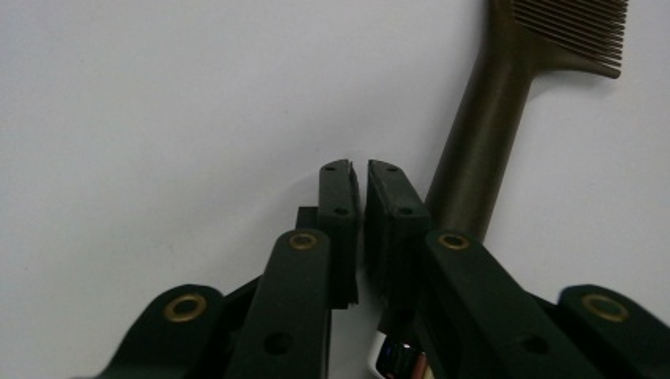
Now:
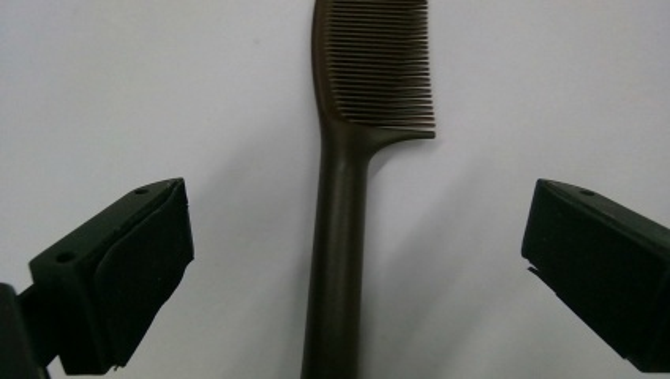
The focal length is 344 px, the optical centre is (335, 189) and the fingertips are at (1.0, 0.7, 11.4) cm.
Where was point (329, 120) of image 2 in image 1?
[498, 16]
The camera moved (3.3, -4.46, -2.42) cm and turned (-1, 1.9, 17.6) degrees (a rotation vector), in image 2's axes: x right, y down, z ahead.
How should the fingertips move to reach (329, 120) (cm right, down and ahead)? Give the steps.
Match in image 1: (498, 16)
Lens distortion: small
With the camera's turn undone = (498, 16) rotated by (1, -1.9, -17.6) degrees = (426, -29)
Disparity in y = -29 − 120 = -149 px
Pixels from centre = -29 − 189 = -218 px
Depth = (focal length × move down − pixels from centre × move ahead) / disparity = (344 × (-4.46) − (-218) × (-2.42)) / (-149) = (-1534.24 − 527.56) / (-149) = -2061.8 / (-149) = 13.8 cm
Right of the camera = (x − centre x) × depth / focal length = (329 − 335) × 13.8 / 344 = -0.2 cm
Down from the camera = (y − centre y) × depth / focal length = (120 − 189) × 13.8 / 344 = -2.8 cm
From the fingertips = (right, down, depth) − fingertips = (-0.2, -2.8, 13.8) − (1.0, 0.7, 11.4) = (-1.2, -3.5, 2.4) cm
Between the fingers? no
